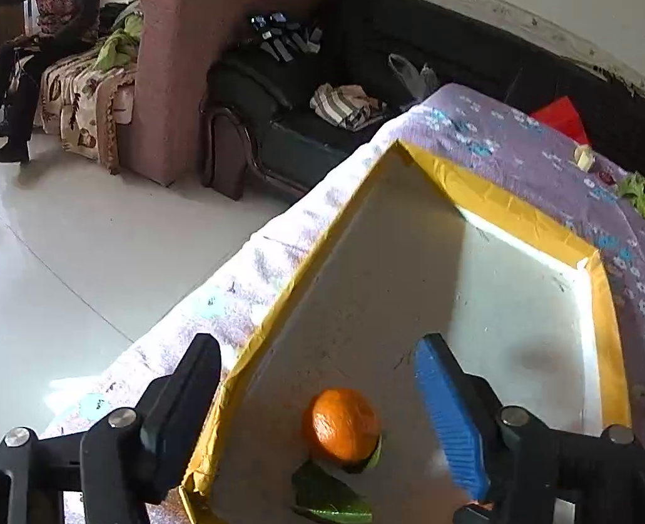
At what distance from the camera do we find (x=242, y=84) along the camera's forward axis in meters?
1.147

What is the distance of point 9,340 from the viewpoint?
2.726ft

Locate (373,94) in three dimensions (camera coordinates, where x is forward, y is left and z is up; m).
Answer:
(1.347, -0.193, 0.627)

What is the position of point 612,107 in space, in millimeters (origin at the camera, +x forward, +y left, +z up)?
(1125, -1166, 594)

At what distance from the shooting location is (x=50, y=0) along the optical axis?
1.180m

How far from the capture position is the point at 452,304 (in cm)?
25.7

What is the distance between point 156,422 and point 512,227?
0.330m

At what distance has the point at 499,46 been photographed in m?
1.221

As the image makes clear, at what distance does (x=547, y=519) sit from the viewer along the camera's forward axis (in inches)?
1.88

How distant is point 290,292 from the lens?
0.181 m

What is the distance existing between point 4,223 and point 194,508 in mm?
1549

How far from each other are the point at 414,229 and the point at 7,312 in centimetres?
121.0

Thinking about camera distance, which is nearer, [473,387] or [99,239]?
[473,387]

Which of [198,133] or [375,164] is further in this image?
[198,133]

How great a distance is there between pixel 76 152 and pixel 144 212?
548mm

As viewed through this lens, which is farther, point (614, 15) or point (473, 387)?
point (614, 15)

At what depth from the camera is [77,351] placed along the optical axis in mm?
889
